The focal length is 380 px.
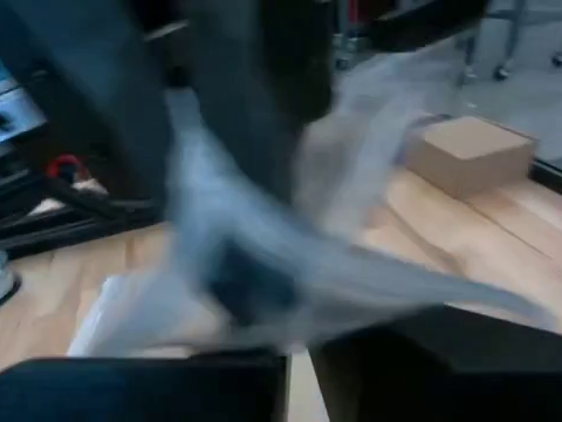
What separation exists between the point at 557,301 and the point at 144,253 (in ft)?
1.312

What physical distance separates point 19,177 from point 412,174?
1.581 feet

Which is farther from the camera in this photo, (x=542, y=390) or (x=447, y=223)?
(x=447, y=223)

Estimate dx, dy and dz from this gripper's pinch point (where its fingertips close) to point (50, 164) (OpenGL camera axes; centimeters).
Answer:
(-7.8, 3.4, -0.7)

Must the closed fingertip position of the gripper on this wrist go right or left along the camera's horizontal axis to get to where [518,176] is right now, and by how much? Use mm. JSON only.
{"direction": "right", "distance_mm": 282}

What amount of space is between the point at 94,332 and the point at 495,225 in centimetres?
41.6

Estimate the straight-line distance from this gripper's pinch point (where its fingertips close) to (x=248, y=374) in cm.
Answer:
7.5

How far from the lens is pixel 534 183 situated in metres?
0.471

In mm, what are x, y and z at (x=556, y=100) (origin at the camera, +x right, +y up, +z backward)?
(1818, 732, -2605)

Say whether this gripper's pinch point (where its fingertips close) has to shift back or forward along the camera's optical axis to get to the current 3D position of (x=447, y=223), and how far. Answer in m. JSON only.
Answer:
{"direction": "forward", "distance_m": 0.313}

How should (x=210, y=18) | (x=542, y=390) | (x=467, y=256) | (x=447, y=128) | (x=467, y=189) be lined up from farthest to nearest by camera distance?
1. (x=447, y=128)
2. (x=467, y=189)
3. (x=467, y=256)
4. (x=210, y=18)
5. (x=542, y=390)

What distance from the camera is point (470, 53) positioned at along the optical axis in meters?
3.251

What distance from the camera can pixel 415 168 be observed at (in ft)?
1.698

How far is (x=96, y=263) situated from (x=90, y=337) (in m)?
0.114

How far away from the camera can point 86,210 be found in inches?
17.72

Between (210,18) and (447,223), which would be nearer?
(210,18)

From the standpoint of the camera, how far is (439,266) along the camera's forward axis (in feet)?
1.207

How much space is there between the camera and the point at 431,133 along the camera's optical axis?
50.1 cm

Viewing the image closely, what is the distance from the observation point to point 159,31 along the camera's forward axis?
3.74 inches

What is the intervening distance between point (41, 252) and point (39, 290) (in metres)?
0.076

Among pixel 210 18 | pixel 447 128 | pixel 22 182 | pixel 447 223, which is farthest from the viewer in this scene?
pixel 447 128

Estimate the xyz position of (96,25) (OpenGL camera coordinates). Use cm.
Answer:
(-3.6, 3.6, -7.1)

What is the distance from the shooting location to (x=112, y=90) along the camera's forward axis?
0.071 meters

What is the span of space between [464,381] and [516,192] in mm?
496

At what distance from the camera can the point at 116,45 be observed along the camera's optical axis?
0.235 ft

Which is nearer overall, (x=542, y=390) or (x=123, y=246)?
(x=542, y=390)

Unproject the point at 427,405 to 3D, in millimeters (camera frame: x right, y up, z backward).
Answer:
(14, -19, -38)
